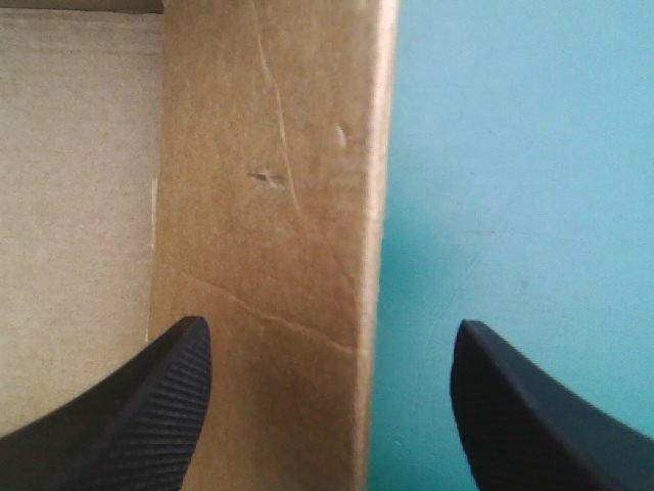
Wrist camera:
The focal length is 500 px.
side shift to align with the box at (243, 225): left: 2.3cm
tool tip to the box at (243, 225) along axis: 1.9cm
the box at (243, 225) vertical alignment error from the gripper axis, hand camera: up: 2.6cm
